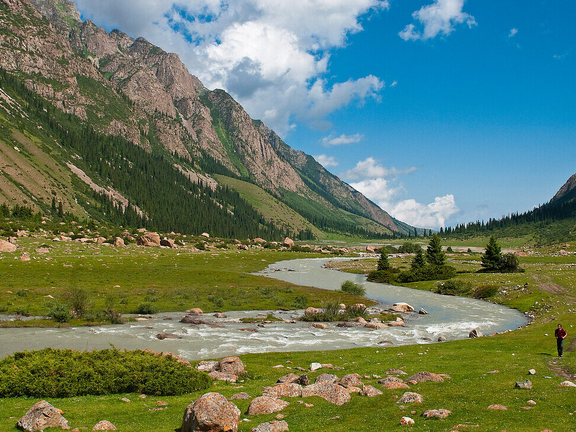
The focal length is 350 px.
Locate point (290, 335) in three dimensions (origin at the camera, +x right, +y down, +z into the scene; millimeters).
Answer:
(308, 13339, 39118)

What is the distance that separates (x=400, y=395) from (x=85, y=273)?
67.9 meters

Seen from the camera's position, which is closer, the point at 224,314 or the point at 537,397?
the point at 537,397

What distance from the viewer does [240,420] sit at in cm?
1388

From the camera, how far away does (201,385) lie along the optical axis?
781 inches

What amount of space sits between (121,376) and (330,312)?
33841 millimetres

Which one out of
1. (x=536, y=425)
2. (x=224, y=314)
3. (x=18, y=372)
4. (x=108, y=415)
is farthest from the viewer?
(x=224, y=314)

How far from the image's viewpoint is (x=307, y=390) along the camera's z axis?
57.7 feet

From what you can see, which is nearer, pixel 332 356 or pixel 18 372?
pixel 18 372

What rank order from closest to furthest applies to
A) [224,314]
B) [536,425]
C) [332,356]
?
[536,425] < [332,356] < [224,314]

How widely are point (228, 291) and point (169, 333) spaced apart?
27674 millimetres

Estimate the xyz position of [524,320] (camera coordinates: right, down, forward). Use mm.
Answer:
(32557, 14359, 48785)

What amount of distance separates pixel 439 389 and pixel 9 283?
62858 mm

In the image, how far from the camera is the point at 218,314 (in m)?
47.6

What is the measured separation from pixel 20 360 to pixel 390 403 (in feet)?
62.5

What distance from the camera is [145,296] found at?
55280mm

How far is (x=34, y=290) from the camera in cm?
5178

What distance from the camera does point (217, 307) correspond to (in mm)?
53391

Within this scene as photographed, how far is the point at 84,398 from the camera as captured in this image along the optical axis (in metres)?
17.7

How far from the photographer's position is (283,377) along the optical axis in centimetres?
2064

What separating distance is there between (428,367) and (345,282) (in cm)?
4886

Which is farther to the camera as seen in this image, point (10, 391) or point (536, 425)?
point (10, 391)

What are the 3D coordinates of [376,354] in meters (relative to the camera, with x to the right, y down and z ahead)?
(7.42, 11.64, 29.58)
